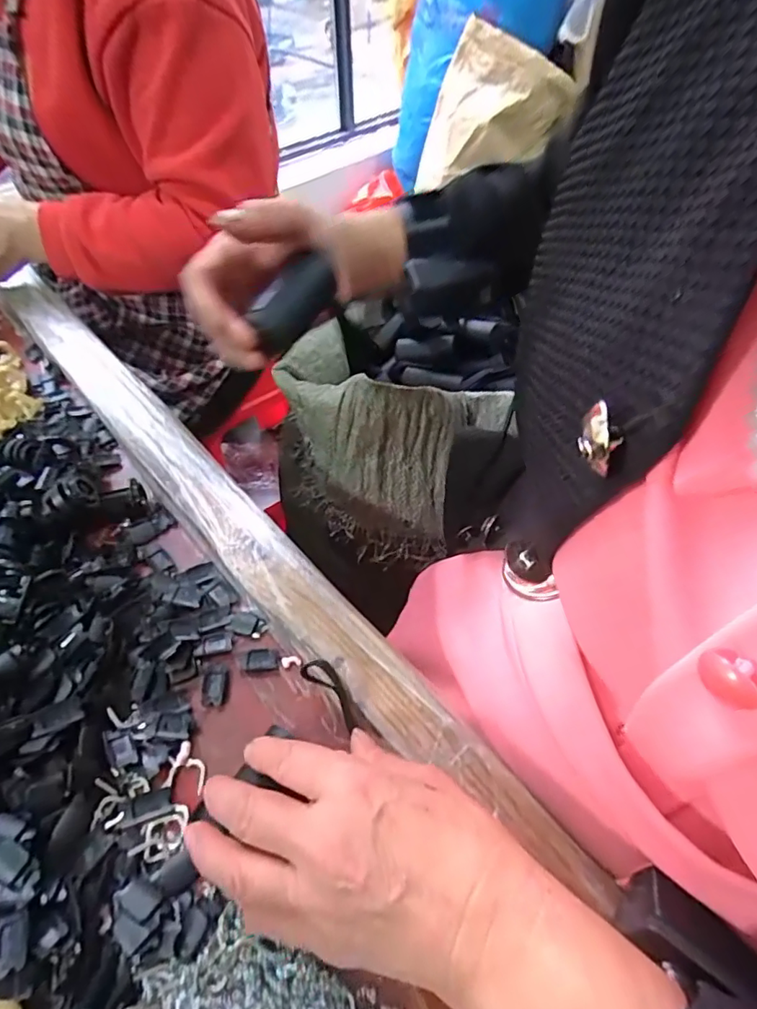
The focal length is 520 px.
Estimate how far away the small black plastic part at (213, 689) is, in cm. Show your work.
Opposite edges: (217, 665), (214, 708)
Physical size: about 2.5 cm
Size in the image = sqrt((217 - 214)^2 + (708 - 665)^2) = 43 px
Distance from the camera = focal length * physical size / size in the image = 520 * 2.5 / 43 = 30.2 cm
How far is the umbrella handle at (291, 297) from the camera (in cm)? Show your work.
Opposite edges: (330, 262), (257, 338)
Physical size: about 6.0 cm
Size in the image = sqrt((330 - 257)^2 + (338 - 262)^2) = 105 px
Distance from the camera = focal length * physical size / size in the image = 520 * 6.0 / 105 = 29.7 cm
